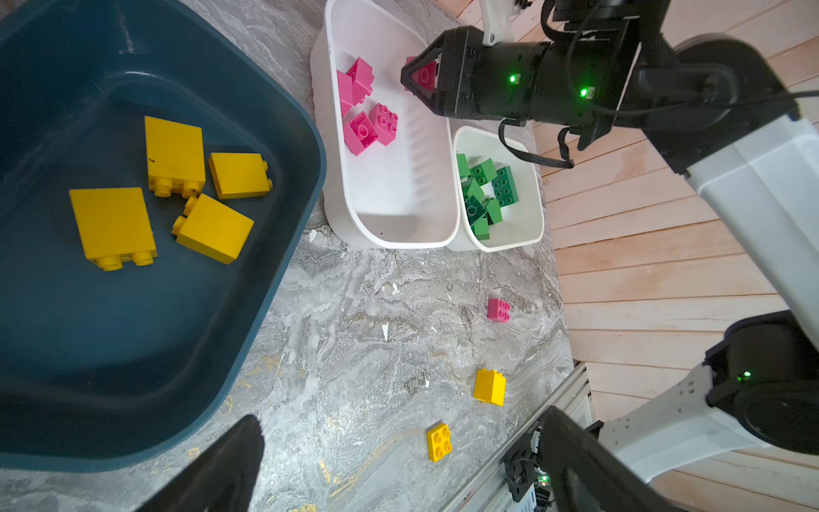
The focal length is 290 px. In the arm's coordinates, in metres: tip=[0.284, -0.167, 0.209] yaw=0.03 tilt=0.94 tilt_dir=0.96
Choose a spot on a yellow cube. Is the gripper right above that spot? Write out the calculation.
Yellow cube: pixel (109, 210)
Spot straight below the gripper: (247, 374)
Gap right in the image ≈ -0.097 m
Gap up in the image ≈ 0.099 m
Image right, in the arm's axes = (cos(yaw), sin(yaw)) = (cos(0.03), sin(0.03)) = (1.000, 0.030)
Image up, in the arm's axes = (-sin(yaw), cos(yaw)) = (-0.030, 1.000)
Move = gap right × image right + gap up × image up = -0.097 × (1.000, 0.030) + 0.099 × (-0.030, 1.000) = (-0.100, 0.096) m
New position = tip + move = (0.284, -0.167) + (-0.100, 0.096) = (0.184, -0.071) m
Distance to move = √((-0.100)² + 0.096²) = 0.139 m
Lined up (within 0.02 m)? 0.139 ≥ 0.02, so no
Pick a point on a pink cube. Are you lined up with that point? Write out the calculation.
Pink cube: pixel (382, 118)
Spot straight below the gripper: (247, 374)
Gap right in the image ≈ 0.107 m
Gap up in the image ≈ 0.266 m
Image right, in the arm's axes = (cos(yaw), sin(yaw)) = (cos(0.03), sin(0.03)) = (1.000, 0.030)
Image up, in the arm's axes = (-sin(yaw), cos(yaw)) = (-0.030, 1.000)
Move = gap right × image right + gap up × image up = 0.107 × (1.000, 0.030) + 0.266 × (-0.030, 1.000) = (0.099, 0.269) m
New position = tip + move = (0.284, -0.167) + (0.099, 0.269) = (0.383, 0.102) m
Distance to move = √(0.099² + 0.269²) = 0.287 m
Lined up (within 0.02 m)? 0.287 ≥ 0.02, so no
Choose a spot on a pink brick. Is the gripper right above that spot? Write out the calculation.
Pink brick: pixel (359, 130)
Spot straight below the gripper: (247, 374)
Gap right in the image ≈ 0.082 m
Gap up in the image ≈ 0.243 m
Image right, in the arm's axes = (cos(yaw), sin(yaw)) = (cos(0.03), sin(0.03)) = (1.000, 0.030)
Image up, in the arm's axes = (-sin(yaw), cos(yaw)) = (-0.030, 1.000)
Move = gap right × image right + gap up × image up = 0.082 × (1.000, 0.030) + 0.243 × (-0.030, 1.000) = (0.075, 0.245) m
New position = tip + move = (0.284, -0.167) + (0.075, 0.245) = (0.359, 0.078) m
Distance to move = √(0.075² + 0.245²) = 0.256 m
Lined up (within 0.02 m)? 0.256 ≥ 0.02, so no
